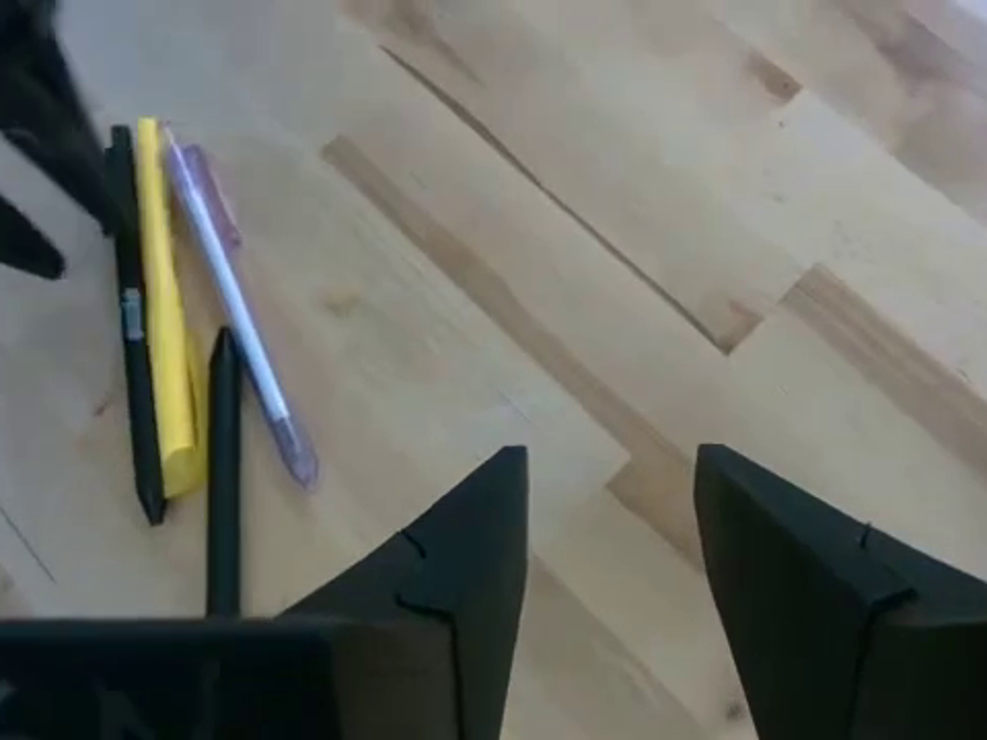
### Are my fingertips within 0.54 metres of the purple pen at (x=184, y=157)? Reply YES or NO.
YES

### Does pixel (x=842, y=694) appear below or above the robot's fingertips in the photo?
below

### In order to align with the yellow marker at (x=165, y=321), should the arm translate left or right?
left

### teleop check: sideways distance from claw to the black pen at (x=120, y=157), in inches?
7.0 inches to the left

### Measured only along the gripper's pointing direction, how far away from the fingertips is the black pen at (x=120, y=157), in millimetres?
166 millimetres

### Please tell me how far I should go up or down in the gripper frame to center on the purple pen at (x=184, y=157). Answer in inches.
1.7 inches up

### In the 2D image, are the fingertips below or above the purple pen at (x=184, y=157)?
below

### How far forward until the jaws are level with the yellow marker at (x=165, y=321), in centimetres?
12.8 centimetres

